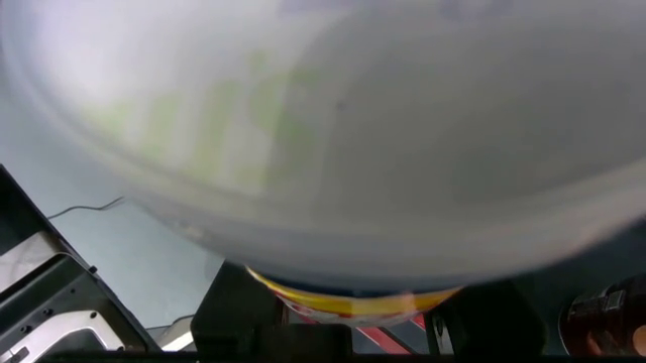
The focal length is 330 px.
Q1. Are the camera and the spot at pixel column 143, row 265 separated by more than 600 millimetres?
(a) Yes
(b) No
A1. a

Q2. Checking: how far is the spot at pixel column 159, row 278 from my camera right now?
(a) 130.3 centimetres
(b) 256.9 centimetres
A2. a

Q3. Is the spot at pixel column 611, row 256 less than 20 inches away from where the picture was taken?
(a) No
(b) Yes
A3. b

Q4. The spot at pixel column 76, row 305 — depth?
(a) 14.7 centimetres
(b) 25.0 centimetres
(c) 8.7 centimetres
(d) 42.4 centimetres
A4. d

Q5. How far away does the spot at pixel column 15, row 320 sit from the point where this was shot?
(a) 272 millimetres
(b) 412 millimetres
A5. b

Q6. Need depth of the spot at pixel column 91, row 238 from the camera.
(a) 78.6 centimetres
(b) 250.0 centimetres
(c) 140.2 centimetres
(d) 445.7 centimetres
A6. c

